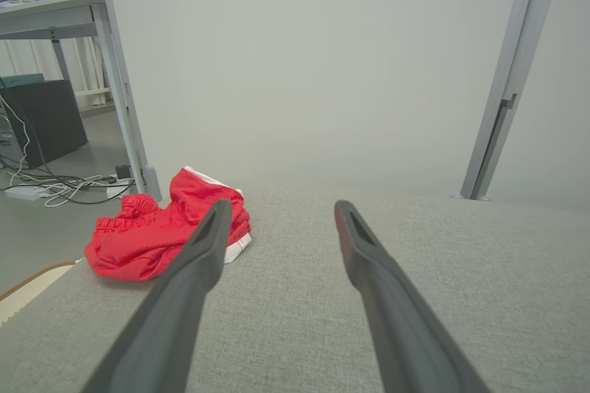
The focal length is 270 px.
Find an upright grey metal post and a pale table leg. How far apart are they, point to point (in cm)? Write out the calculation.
Upright grey metal post: pixel (494, 110), depth ≈ 61.7 cm
Pale table leg: pixel (121, 99), depth ≈ 88.1 cm
Gap across the image ≈ 105.3 cm
Depth gap = 88.1 - 61.7 = 26.4 cm
Straight-line distance = √(gap across the image² + depth gap²) = √(105.3² + 26.4²) = 108.6 cm
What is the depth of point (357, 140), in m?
0.722
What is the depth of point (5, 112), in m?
1.304
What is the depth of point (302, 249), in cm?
31.2
